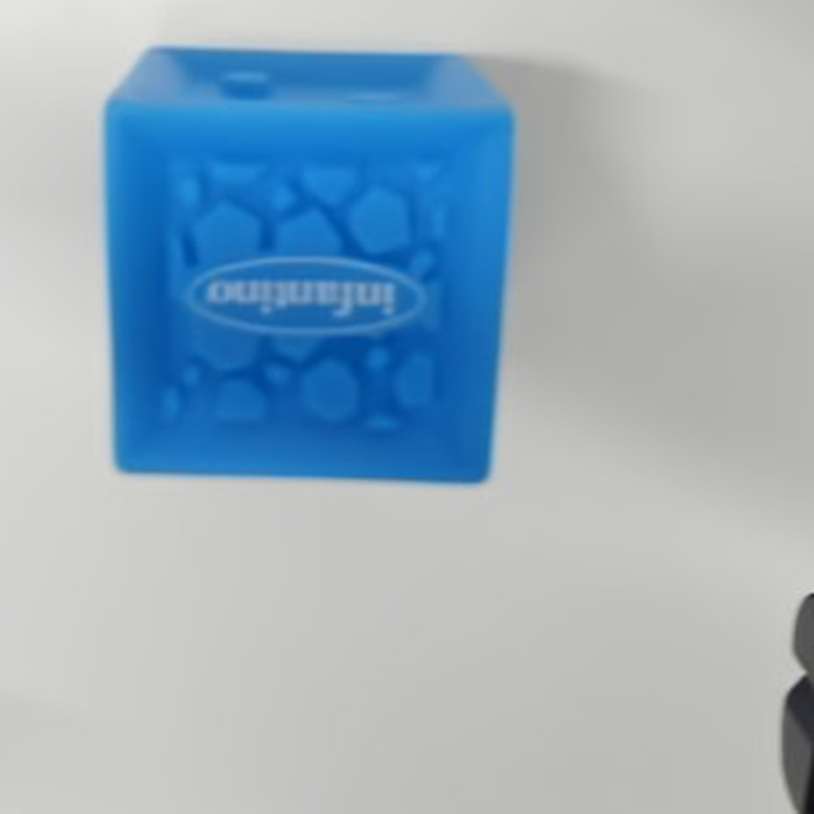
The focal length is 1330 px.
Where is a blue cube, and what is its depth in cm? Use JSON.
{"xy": [308, 203], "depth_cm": 17.9}
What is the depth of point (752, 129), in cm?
22.7
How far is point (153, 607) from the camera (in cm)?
25.3
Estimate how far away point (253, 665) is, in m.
0.26
